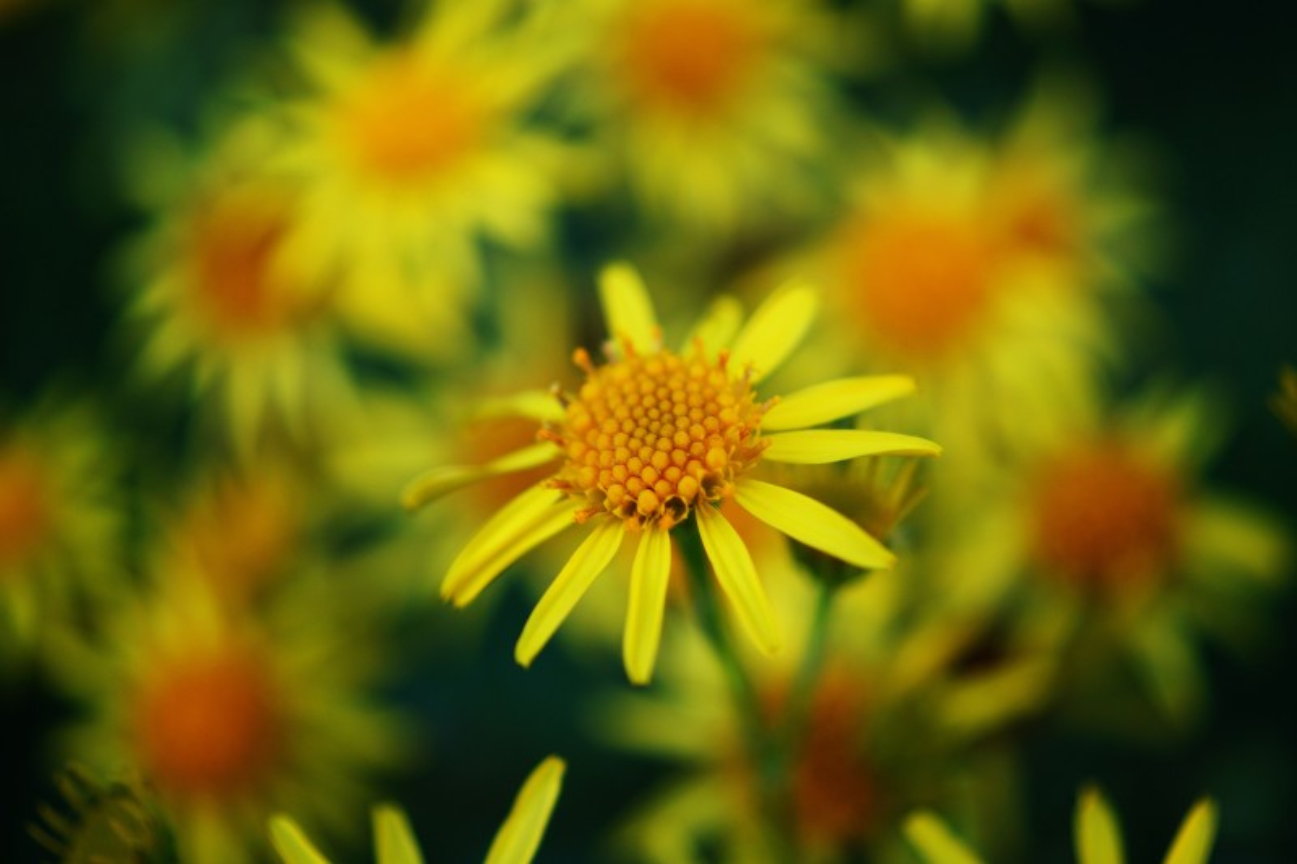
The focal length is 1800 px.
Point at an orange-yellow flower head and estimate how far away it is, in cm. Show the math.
Pixel: (673, 466)
Edge pixels: (445, 582), (907, 378)
Apparent size = √((907 - 445)² + (582 - 378)²) = 505 px
True size ≈ 2.0 cm
Distance from the camera = focal length × true size / apparent size = 1800 × 2.0 / 505 = 7.1 cm
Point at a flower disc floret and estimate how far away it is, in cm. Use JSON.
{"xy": [657, 435], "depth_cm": 7.1}
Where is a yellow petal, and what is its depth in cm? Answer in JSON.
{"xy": [842, 446], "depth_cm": 6.7}
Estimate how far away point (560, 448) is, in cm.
7.3
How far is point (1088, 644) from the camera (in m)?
0.092
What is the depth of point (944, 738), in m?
0.083
